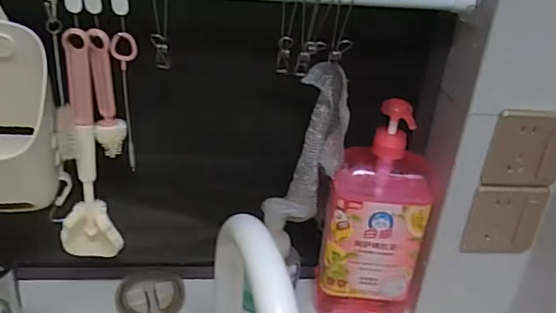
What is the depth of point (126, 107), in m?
0.532
